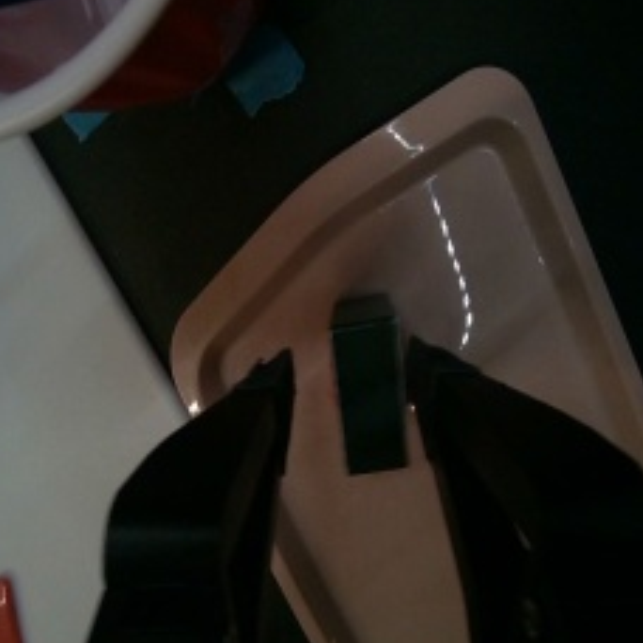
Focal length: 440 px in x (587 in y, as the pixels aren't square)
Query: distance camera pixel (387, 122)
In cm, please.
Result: 15.7
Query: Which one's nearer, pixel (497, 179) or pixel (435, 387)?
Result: pixel (435, 387)
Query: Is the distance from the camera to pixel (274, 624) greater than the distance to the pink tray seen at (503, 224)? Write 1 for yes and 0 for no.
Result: 1
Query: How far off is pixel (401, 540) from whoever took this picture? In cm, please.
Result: 18.4
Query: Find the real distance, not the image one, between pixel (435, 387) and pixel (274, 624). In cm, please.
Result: 12.5
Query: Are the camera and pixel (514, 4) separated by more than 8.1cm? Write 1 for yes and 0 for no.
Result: 1
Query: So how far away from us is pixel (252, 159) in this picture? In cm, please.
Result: 16.1
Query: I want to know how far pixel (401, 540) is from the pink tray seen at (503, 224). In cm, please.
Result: 10.4
